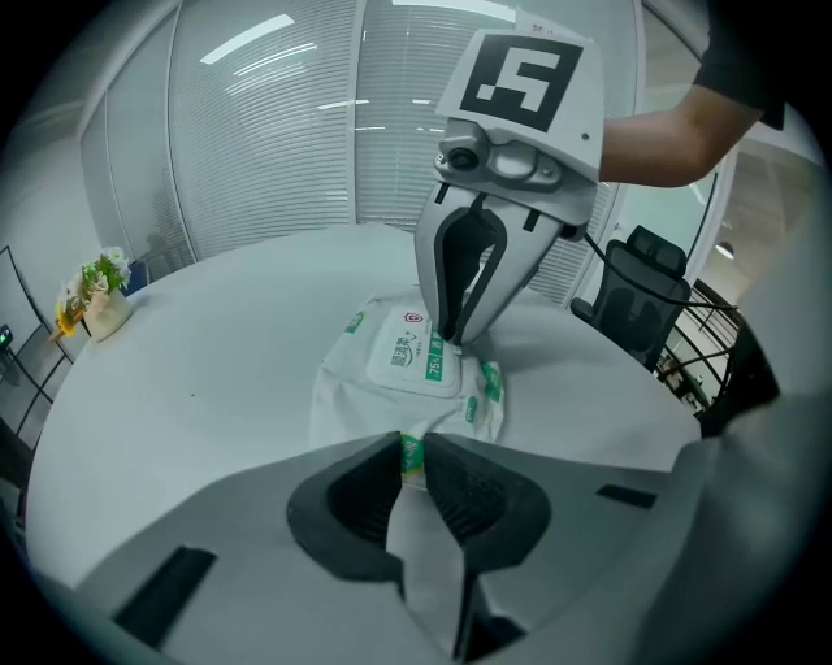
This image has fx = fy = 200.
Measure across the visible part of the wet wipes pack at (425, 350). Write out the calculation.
Real span ≈ 7.0 cm
Endpoints: (374, 341), (461, 357)
Span in pixels = √((461 - 374)² + (357 - 341)²) = 88 px
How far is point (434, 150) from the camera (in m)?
0.57
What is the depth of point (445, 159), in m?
0.10
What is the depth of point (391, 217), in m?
0.74
